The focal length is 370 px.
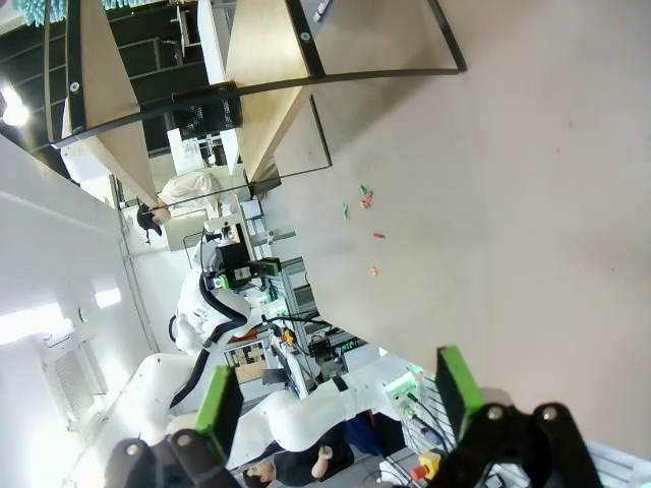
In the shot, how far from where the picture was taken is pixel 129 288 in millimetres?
5215

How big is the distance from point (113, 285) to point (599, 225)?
533.2 centimetres

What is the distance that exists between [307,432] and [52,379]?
2.53 metres

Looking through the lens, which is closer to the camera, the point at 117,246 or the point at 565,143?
the point at 565,143

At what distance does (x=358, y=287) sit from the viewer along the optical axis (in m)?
0.73

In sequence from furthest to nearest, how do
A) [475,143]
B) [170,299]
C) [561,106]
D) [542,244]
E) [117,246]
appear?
[170,299] → [117,246] → [475,143] → [542,244] → [561,106]

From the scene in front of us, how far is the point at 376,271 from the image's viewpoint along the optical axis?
623 millimetres

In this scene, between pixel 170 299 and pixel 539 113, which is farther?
pixel 170 299

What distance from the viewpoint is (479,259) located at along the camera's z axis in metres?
0.36

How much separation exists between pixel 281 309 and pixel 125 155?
2.09 metres

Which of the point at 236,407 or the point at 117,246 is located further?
the point at 117,246

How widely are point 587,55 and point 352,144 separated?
0.41 meters

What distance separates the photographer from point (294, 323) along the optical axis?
7.751ft

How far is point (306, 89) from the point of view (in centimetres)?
28.4

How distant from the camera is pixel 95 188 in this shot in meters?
4.94

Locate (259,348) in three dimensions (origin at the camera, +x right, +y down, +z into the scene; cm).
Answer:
(-62.1, 91.2, 331.4)

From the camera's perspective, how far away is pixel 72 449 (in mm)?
1995

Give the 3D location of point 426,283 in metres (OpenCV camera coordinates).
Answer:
(0.135, 0.043, 0.478)

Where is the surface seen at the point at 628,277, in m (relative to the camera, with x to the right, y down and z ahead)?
(0.217, 0.019, 0.199)

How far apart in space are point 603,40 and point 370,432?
234.4 cm

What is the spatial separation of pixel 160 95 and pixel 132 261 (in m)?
3.11

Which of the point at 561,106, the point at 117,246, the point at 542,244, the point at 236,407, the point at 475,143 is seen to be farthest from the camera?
the point at 117,246

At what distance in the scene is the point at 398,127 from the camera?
17.24 inches
